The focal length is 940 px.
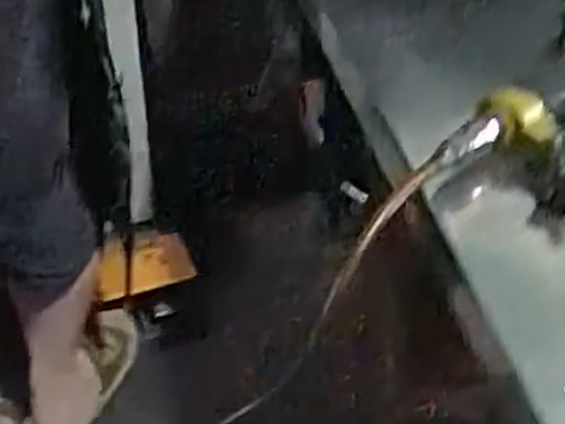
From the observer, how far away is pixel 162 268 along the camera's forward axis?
4.802ft

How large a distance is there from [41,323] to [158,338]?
0.17 meters

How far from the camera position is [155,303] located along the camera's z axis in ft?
4.49

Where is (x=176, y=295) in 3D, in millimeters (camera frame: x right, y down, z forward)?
(-155, 122, 1373)

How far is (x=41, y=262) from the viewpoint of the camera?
41.83 inches

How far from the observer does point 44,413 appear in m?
1.33

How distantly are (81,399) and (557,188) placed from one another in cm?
91.6

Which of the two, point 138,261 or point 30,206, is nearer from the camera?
point 30,206

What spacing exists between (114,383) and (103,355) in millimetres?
44

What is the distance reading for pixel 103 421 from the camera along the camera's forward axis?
1347 mm

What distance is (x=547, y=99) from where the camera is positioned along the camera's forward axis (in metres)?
0.66

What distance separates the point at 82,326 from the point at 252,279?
25.4 cm

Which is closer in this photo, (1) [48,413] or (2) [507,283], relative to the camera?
(2) [507,283]

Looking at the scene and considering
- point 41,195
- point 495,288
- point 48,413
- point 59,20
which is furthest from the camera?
point 48,413

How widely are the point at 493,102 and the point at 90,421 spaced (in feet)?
2.98

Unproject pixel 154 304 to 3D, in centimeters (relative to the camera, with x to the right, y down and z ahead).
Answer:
(-18.7, 13.6, 136.7)

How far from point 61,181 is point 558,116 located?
0.53 meters

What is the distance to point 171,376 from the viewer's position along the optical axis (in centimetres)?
137.1

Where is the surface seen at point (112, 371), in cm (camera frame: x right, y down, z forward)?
(-24.5, 22.9, 134.9)

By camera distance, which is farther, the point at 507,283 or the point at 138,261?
the point at 138,261

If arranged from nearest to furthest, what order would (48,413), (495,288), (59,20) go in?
(495,288) → (59,20) → (48,413)

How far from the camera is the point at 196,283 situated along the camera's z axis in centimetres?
138.2

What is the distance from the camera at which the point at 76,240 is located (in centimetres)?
107.6
